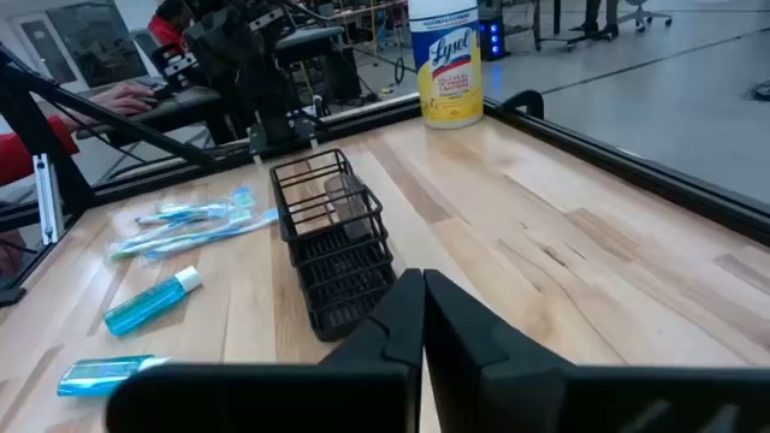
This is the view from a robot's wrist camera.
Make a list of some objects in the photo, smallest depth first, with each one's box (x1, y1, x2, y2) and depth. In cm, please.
- blue mouthwash bottle: [58, 355, 170, 397]; 30.7 cm
- blue mouthwash bottle: [103, 267, 202, 336]; 37.3 cm
- wrapped toothbrush: [143, 208, 278, 262]; 51.4 cm
- Lysol wipes container: [408, 0, 484, 129]; 60.3 cm
- office chair: [617, 0, 673, 32]; 494.9 cm

